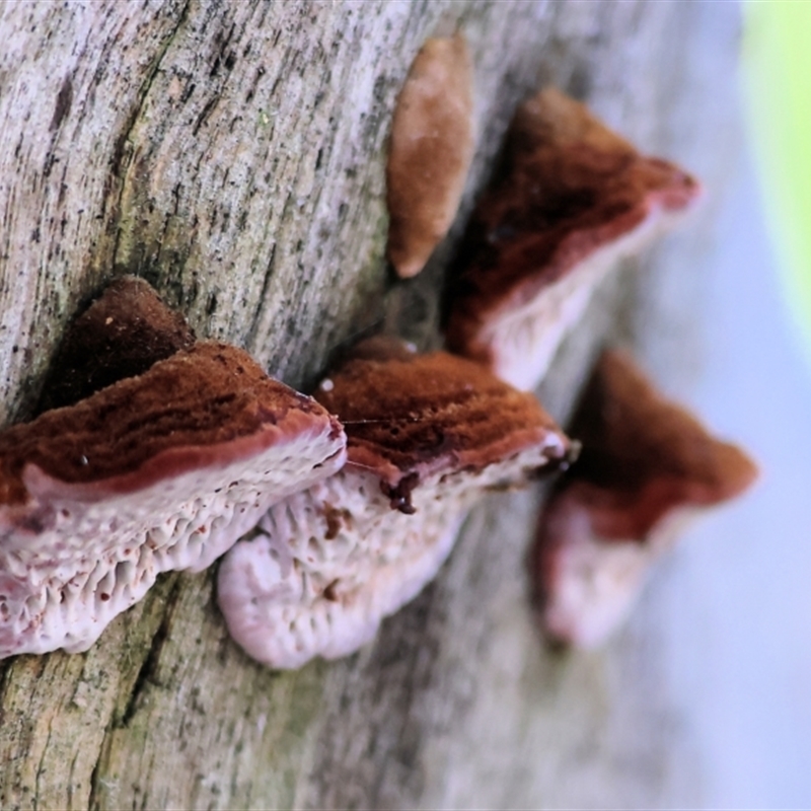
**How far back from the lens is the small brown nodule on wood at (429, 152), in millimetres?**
About 68 millimetres.

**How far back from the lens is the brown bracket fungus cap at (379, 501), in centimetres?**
Depth: 6.2 centimetres.

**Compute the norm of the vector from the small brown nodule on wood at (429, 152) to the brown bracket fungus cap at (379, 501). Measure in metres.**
I get 0.018 metres.

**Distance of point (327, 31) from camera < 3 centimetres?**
no

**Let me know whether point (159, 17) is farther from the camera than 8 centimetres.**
no

